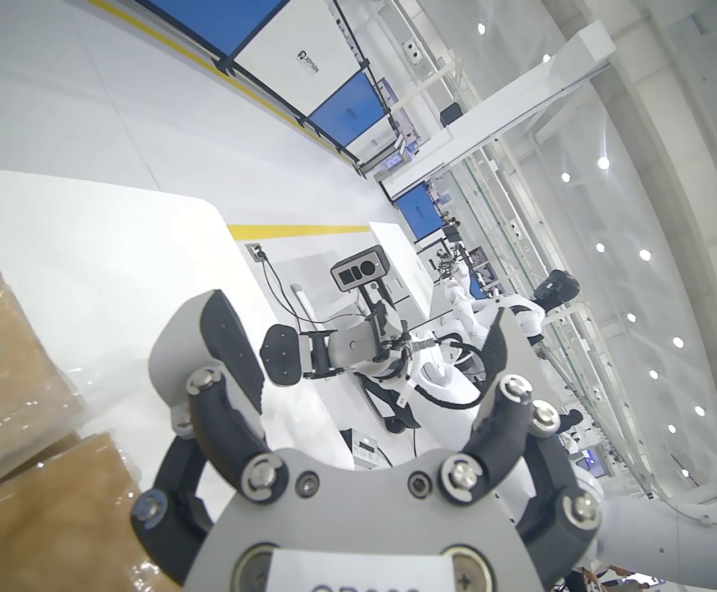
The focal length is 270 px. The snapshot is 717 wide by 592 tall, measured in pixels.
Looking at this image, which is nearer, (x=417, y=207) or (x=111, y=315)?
(x=111, y=315)

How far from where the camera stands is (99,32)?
1173 mm

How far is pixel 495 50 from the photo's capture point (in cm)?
465.6

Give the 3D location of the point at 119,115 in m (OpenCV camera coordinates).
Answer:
(-1.119, -0.819, 1.123)

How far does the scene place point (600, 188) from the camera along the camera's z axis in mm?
4804

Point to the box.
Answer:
[51,477]

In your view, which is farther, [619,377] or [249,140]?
[619,377]

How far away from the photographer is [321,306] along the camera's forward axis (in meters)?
1.895

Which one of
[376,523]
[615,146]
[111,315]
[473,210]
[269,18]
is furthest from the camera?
[473,210]

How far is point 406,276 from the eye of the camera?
1.550m

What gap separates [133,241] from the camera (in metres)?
0.344

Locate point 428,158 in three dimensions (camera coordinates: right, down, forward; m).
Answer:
(1.209, -2.620, 5.055)

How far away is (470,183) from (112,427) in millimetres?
6862

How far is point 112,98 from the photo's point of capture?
112.2 cm

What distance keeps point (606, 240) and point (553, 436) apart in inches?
278.37

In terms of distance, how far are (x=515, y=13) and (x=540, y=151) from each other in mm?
2488

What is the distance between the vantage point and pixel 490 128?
175.16 inches

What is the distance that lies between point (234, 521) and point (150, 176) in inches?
61.66
